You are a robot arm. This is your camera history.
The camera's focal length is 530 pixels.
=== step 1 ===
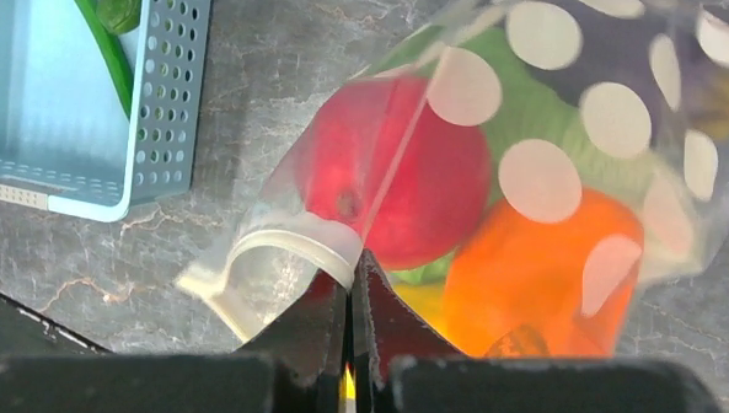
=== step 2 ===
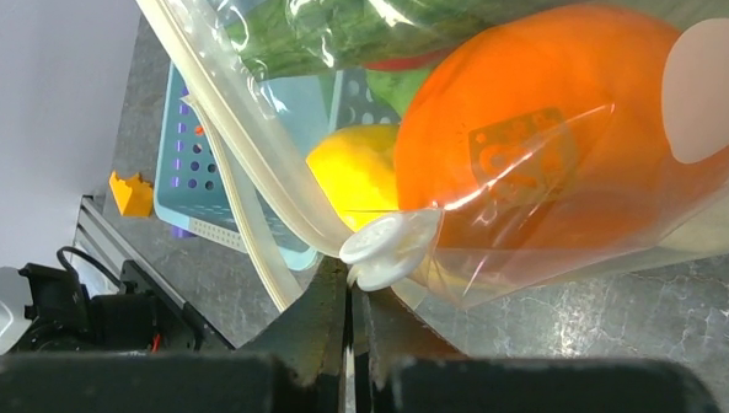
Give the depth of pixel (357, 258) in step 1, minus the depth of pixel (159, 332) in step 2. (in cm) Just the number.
-42.4

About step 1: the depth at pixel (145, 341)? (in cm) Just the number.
44.3

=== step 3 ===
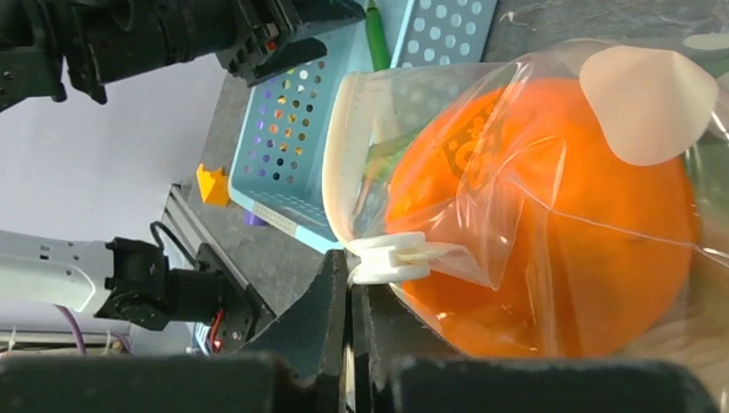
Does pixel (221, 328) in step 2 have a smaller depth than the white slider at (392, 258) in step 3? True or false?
False

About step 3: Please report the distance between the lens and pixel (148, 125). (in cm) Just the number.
84.1

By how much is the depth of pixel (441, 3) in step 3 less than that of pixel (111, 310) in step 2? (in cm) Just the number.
18.5

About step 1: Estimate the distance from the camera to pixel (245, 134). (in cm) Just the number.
40.2

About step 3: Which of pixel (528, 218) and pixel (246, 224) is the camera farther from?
pixel (246, 224)

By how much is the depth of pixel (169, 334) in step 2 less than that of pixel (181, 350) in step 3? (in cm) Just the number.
19.8

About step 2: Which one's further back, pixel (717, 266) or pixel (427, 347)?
pixel (717, 266)

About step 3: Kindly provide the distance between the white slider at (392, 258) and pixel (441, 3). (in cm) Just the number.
27.5

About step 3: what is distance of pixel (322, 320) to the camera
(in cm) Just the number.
9.4

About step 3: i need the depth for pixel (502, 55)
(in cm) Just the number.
37.9

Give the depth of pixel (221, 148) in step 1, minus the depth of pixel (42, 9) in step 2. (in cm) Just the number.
-26.5

